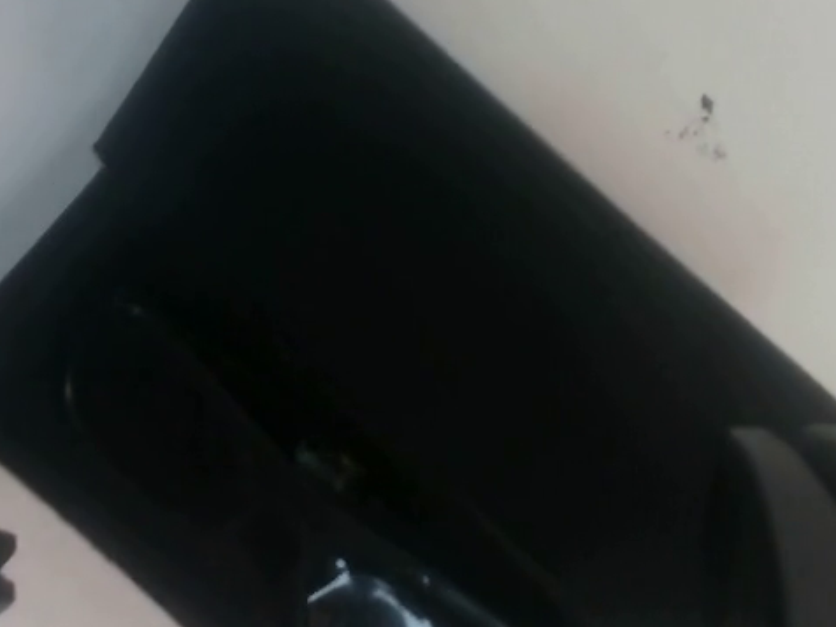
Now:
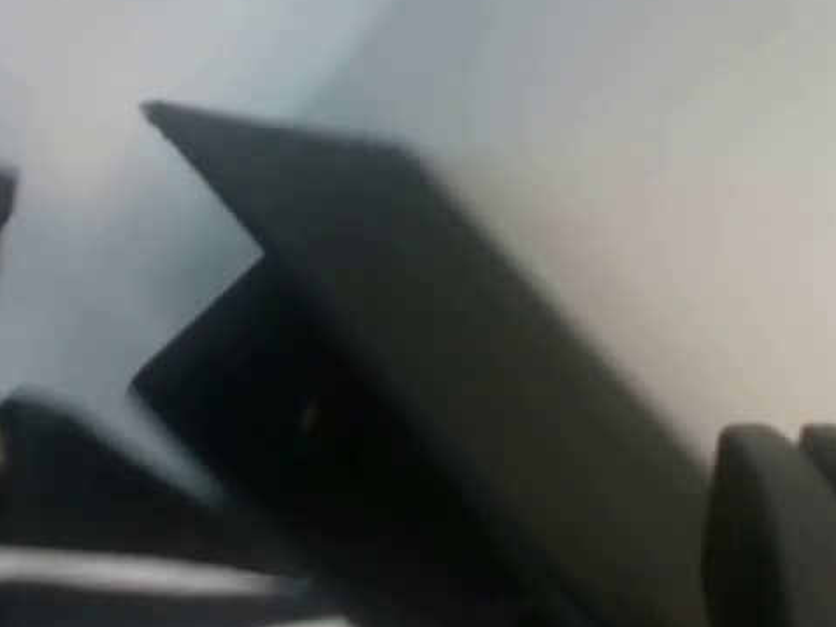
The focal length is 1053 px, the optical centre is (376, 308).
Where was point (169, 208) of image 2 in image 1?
out of view
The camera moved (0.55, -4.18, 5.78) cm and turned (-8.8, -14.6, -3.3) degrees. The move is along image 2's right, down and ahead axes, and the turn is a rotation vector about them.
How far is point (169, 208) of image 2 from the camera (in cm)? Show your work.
Match in image 1: out of view, so can't triangulate
Depth by eye ~ 23.0 cm
